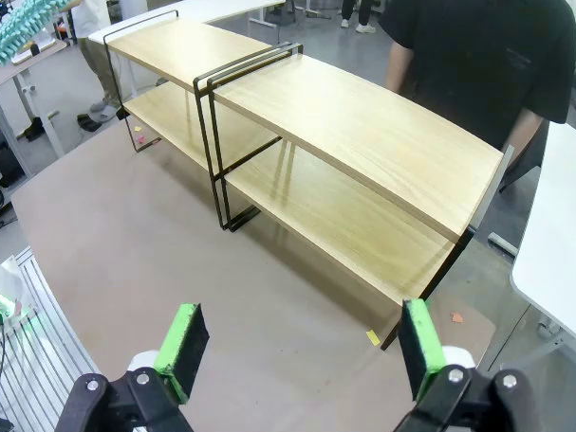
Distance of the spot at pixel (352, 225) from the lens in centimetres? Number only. 56.1
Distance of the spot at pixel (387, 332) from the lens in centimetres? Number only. 59.9
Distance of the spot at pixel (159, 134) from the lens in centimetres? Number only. 71.0
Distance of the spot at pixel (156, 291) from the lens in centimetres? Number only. 63.8
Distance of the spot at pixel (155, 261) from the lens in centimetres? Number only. 68.3
